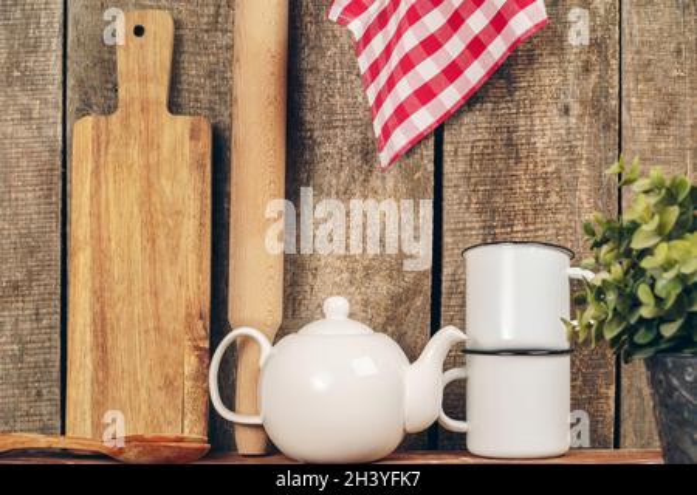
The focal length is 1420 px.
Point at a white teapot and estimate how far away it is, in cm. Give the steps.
Position in the image: (339, 387)
Edge pixels: (212, 390), (442, 384)
Apparent size = √((442 - 212)² + (390 - 384)²) = 230 px
True size ≈ 19.9 cm
Distance from the camera = focal length · true size / apparent size = 1420 · 19.9 / 230 = 122.9 cm
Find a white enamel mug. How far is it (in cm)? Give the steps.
Position in the image: (515, 404)
Edge pixels: (442, 412), (569, 404)
Apparent size = √((569 - 442)² + (412 - 404)²) = 127 px
True size ≈ 11.4 cm
Distance from the camera = focal length · true size / apparent size = 1420 · 11.4 / 127 = 127.5 cm
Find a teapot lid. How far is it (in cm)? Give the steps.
Position in the image: (335, 320)
Edge pixels: (299, 331), (367, 327)
Apparent size = √((367 - 299)² + (331 - 327)²) = 68 px
True size ≈ 6.1 cm
Distance from the camera = focal length · true size / apparent size = 1420 · 6.1 / 68 = 127.4 cm
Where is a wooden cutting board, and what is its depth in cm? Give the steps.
Position in the image: (138, 252)
Edge pixels: (135, 432), (144, 11)
Apparent size = √((144 - 135)² + (432 - 11)²) = 421 px
True size ≈ 40.1 cm
Distance from the camera = focal length · true size / apparent size = 1420 · 40.1 / 421 = 135.3 cm
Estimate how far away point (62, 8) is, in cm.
142.6
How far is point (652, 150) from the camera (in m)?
1.42
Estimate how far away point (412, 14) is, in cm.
138.9
